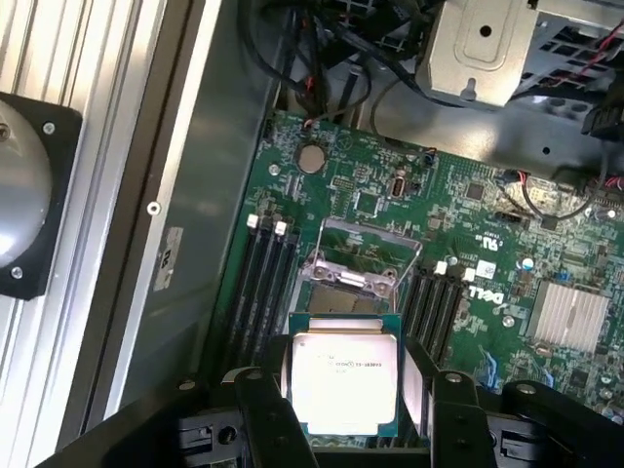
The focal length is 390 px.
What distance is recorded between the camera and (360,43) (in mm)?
235

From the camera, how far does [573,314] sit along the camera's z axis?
26.7cm

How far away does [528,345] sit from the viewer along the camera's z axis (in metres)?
0.278

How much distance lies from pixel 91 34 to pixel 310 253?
9.91 inches

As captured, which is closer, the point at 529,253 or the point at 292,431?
the point at 292,431

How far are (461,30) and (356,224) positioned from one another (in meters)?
0.136

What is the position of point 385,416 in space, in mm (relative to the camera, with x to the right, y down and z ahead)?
(27, 64, 138)

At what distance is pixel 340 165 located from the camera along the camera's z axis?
28.1 centimetres

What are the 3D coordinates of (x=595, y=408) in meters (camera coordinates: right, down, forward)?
(0.209, 0.125, 0.279)

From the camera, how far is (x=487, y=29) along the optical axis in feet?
0.639

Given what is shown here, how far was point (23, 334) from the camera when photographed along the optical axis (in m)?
0.316

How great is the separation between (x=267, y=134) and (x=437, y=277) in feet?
0.517

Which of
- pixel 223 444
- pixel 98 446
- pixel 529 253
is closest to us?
pixel 98 446

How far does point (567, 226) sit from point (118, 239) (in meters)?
0.291

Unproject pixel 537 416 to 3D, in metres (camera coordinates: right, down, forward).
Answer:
(0.056, 0.044, 0.094)

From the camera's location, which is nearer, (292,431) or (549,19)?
(292,431)

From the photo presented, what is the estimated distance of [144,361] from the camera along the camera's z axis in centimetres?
18.6

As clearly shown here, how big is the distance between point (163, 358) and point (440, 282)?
189 mm

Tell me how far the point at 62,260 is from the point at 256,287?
16.9cm

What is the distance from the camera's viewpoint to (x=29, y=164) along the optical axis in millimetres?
284

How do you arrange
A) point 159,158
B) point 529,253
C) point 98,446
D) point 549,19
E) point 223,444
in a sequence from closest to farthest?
1. point 98,446
2. point 223,444
3. point 159,158
4. point 549,19
5. point 529,253

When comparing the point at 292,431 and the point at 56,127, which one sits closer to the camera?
the point at 292,431

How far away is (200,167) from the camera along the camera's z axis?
188 mm
